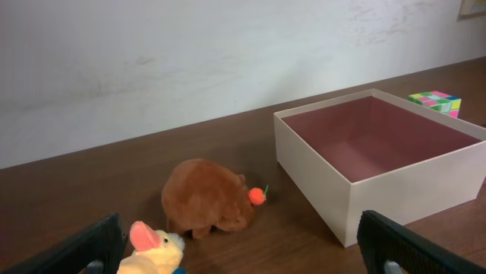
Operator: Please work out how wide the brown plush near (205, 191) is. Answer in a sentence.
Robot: In reality, the brown plush near (205, 191) is 4.1 inches wide.
